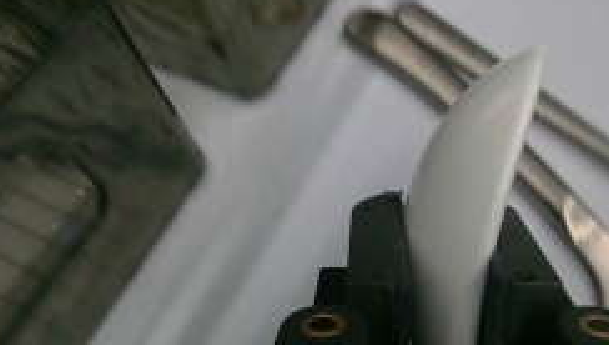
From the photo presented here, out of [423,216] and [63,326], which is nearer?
[423,216]

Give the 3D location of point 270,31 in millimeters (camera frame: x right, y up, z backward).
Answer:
(-11, 47, -190)

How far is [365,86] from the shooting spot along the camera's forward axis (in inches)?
7.77

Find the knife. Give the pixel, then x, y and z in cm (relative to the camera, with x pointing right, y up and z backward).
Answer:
(602, 243), at (9.0, -2.1, -15.2)

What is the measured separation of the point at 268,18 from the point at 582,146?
112 millimetres

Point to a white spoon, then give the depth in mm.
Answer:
(465,206), 86 mm

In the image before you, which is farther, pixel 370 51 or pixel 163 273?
pixel 370 51

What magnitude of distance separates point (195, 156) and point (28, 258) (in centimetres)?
6.3

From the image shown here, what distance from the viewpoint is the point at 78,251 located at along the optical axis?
15.2 cm

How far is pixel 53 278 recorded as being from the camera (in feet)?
0.484

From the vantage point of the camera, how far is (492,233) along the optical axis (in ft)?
0.275

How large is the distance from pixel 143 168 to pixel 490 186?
0.108 m

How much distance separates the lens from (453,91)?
0.184 m

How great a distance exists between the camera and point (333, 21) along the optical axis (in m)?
0.214

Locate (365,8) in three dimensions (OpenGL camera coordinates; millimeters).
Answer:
(24, 62, -208)

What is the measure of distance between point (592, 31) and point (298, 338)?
0.179m

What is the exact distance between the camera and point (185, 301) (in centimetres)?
17.2

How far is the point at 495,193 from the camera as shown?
0.279 ft

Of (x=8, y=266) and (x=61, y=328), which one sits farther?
(x=8, y=266)
